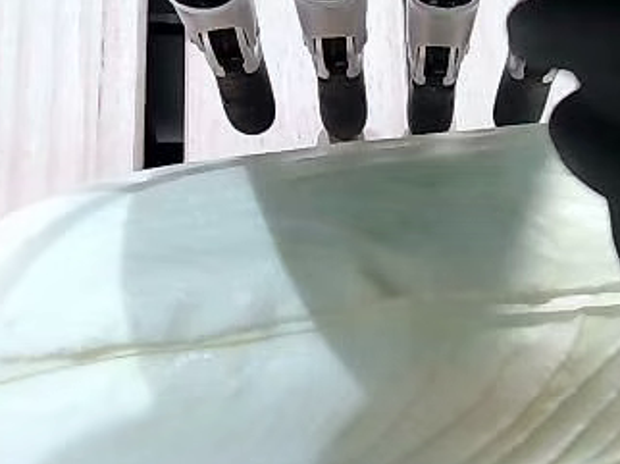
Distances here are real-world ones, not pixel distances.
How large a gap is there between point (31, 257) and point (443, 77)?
0.353 feet

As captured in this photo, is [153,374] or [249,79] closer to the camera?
[153,374]

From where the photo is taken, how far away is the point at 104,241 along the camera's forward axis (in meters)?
0.111

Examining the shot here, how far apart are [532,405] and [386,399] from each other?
0.024 metres

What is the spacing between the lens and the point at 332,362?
0.316ft

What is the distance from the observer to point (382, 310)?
97 millimetres

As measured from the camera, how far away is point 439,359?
0.094 m

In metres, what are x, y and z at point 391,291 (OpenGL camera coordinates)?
(0.013, -0.010, -0.097)

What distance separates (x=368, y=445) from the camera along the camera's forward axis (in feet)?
0.300

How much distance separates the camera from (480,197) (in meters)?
0.101

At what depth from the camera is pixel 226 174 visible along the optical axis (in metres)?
0.115

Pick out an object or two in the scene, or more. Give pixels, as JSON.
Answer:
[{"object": "cabbage", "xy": [258, 360]}]

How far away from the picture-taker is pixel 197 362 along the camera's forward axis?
99 millimetres

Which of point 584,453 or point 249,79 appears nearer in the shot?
point 584,453

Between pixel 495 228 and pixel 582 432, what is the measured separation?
0.036 metres

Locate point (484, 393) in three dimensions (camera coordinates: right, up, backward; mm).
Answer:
(28, -26, -92)

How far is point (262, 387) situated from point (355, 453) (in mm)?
18
